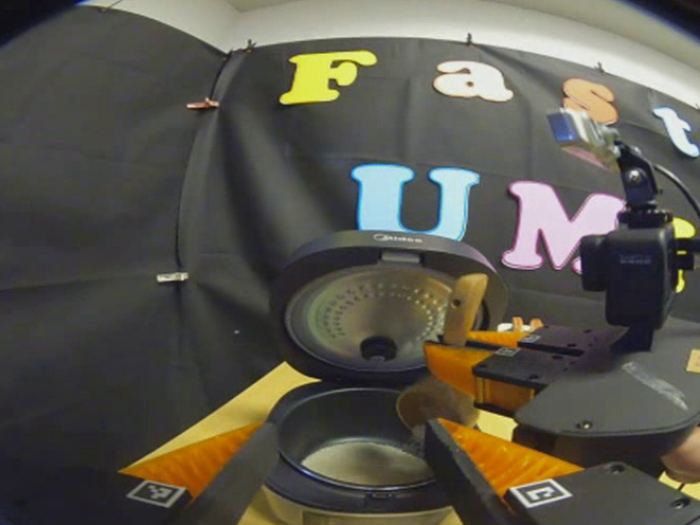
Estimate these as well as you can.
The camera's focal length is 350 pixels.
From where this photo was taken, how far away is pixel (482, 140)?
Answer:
Roughly 0.827 metres
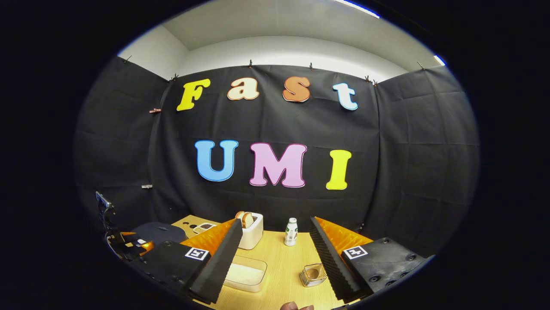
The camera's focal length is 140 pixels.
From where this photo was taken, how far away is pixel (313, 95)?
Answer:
Roughly 0.918 metres
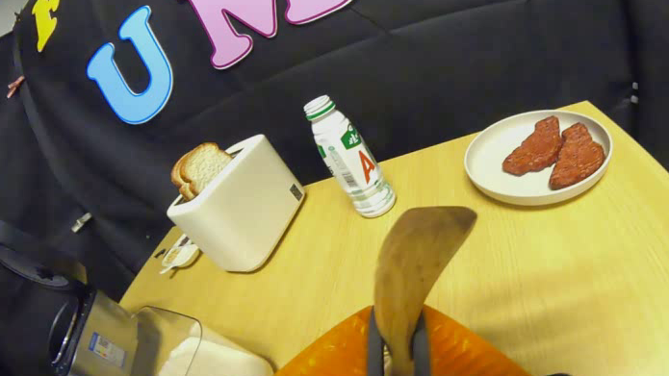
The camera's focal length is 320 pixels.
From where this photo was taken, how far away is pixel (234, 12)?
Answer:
Roughly 0.549 metres
